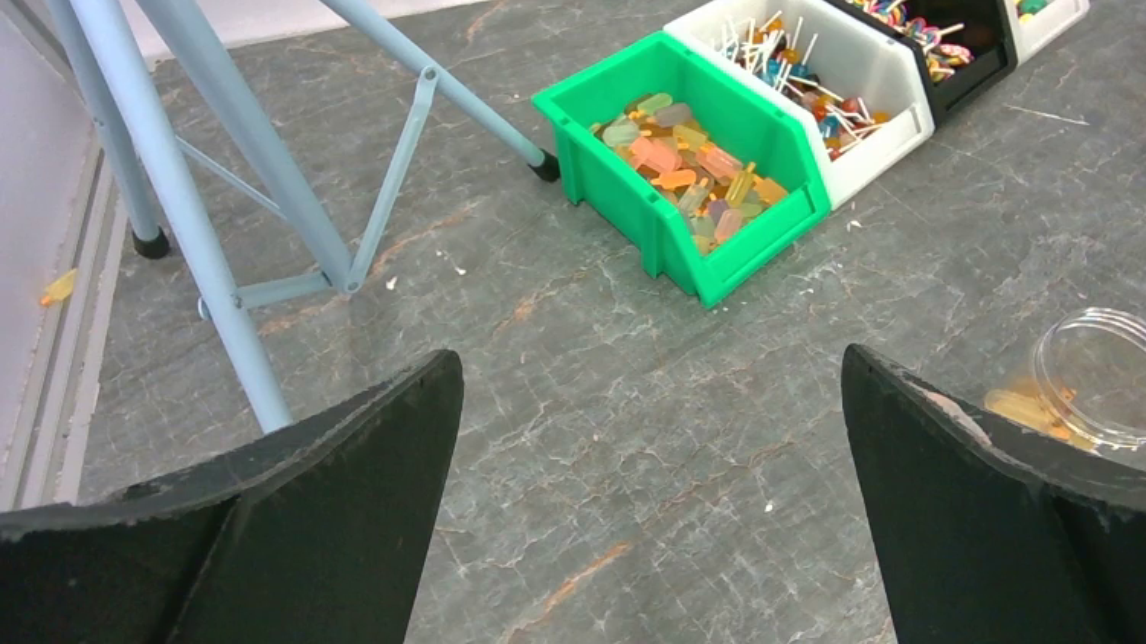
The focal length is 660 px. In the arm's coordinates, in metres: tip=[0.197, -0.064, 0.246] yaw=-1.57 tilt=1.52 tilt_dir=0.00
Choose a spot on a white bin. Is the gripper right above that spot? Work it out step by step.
White bin: pixel (864, 64)
Where the gripper would land: (659, 588)
Gap right in the image ≈ 0.160 m
Gap up in the image ≈ 0.358 m
Image right, in the arm's axes = (cos(yaw), sin(yaw)) = (cos(-1.57), sin(-1.57)) = (0.001, -1.000)
Image up, in the arm's axes = (-sin(yaw), cos(yaw)) = (1.000, 0.001)
Move = gap right × image right + gap up × image up = 0.160 × (0.001, -1.000) + 0.358 × (1.000, 0.001) = (0.358, -0.160) m
Goal = tip + move = (0.197, -0.064) + (0.358, -0.160) = (0.555, -0.224) m
Length of the move = √(0.358² + (-0.160)²) = 0.392 m
Lined up (within 0.02 m)? 0.392 ≥ 0.02, so no
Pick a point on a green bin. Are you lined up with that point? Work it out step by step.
Green bin: pixel (658, 64)
Where the gripper would land: (659, 588)
Gap right in the image ≈ 0.002 m
Gap up in the image ≈ 0.348 m
Image right, in the arm's axes = (cos(yaw), sin(yaw)) = (cos(-1.57), sin(-1.57)) = (0.001, -1.000)
Image up, in the arm's axes = (-sin(yaw), cos(yaw)) = (1.000, 0.001)
Move = gap right × image right + gap up × image up = 0.002 × (0.001, -1.000) + 0.348 × (1.000, 0.001) = (0.348, -0.002) m
Goal = tip + move = (0.197, -0.064) + (0.348, -0.002) = (0.545, -0.066) m
Length of the move = √(0.348² + (-0.002)²) = 0.348 m
Lined up (within 0.02 m)? 0.348 ≥ 0.02, so no
